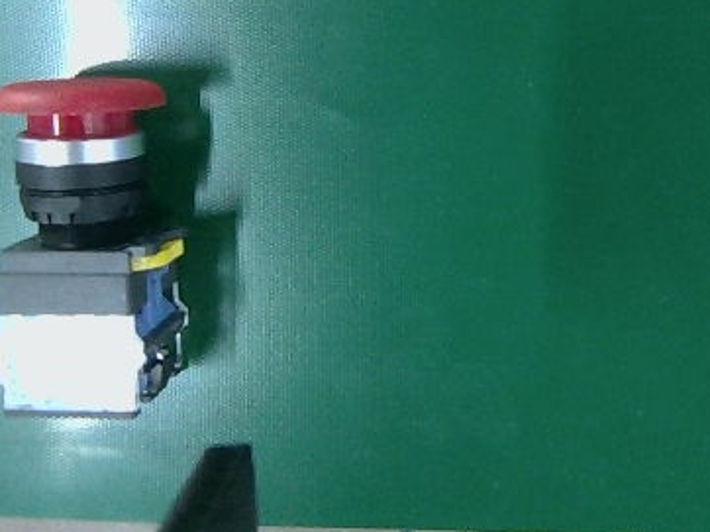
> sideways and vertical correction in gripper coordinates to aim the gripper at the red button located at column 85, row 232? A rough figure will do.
Left 10 cm; up 3 cm.
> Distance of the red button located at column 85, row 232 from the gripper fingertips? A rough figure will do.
12 cm.
